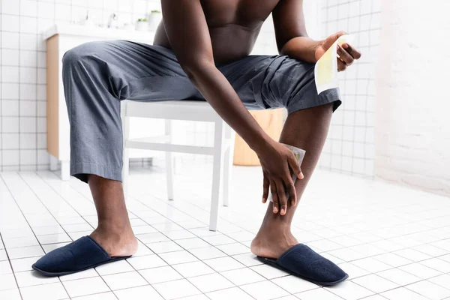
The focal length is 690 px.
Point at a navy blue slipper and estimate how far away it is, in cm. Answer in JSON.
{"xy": [74, 258], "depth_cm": 180.1}
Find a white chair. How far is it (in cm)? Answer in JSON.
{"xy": [185, 115], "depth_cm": 230.4}
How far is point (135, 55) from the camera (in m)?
2.022
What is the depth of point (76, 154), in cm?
183.5
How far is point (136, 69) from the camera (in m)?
2.014
